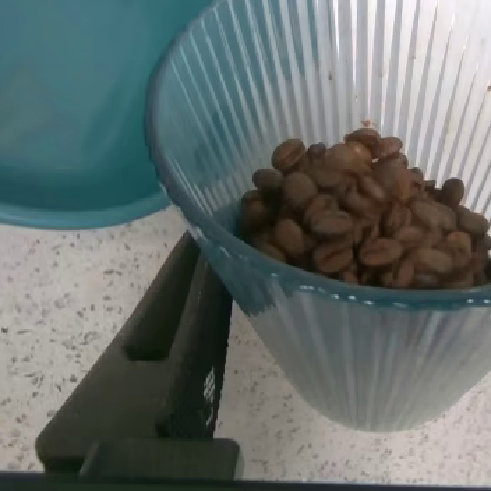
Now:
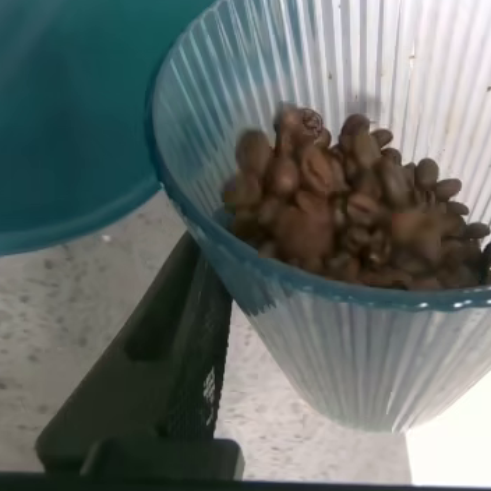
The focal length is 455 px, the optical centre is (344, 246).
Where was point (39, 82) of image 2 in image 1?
[138, 131]
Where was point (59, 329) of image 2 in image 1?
hidden
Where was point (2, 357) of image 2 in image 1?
hidden
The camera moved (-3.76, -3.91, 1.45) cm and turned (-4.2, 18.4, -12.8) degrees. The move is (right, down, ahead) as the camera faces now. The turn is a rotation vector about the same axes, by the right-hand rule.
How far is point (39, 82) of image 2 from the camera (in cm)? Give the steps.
Same point in image 1: (138, 131)
Lens distortion: small
Corrected for the turn = (138, 131) rotated by (4.2, -18.4, 12.8) degrees = (-38, -10)
Parallax in y = -10 - 82 = -92 px
Pixels from centre = -10 - 246 = -256 px
Depth = (focal length · move down - pixels from centre · move ahead) / parallax = (455 · (-3.91) - (-256) · 1.45) / (-92) = (-1779.05 - (-371.2)) / (-92) = -1407.85 / (-92) = 15.3 cm
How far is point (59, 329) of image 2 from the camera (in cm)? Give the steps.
Same point in image 1: hidden, so can't triangulate
Depth by eye ≈ 18.4 cm
